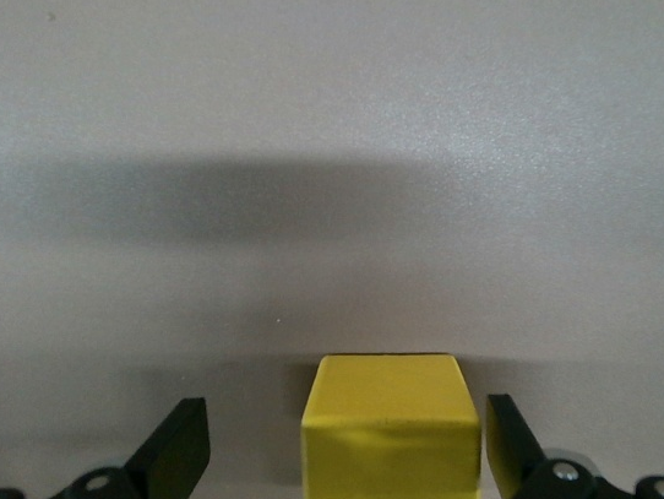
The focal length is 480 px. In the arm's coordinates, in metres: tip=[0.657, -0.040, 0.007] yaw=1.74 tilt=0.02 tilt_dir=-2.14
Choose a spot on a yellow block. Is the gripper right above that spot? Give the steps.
Yellow block: at (391, 422)
Going straight down, the gripper lands at: (347, 407)
Gap right in the image ≈ 0.015 m
Gap up in the image ≈ 0.010 m (measured parallel to the ground, though from here the point appears below the landing spot)
Image right, in the arm's axes = (cos(yaw), sin(yaw)) = (cos(1.74), sin(1.74)) = (-0.168, 0.986)
Image up, in the arm's axes = (-sin(yaw), cos(yaw)) = (-0.986, -0.168)
Move = gap right · image right + gap up · image up = 0.015 · (-0.168, 0.986) + 0.010 · (-0.986, -0.168) = (-0.012, 0.013) m
Target = tip + move = (0.657, -0.040) + (-0.012, 0.013) = (0.645, -0.027) m
Length of the move = √((-0.012)² + 0.013²) = 0.018 m
Lined up (within 0.02 m)? 0.018 < 0.02, so yes
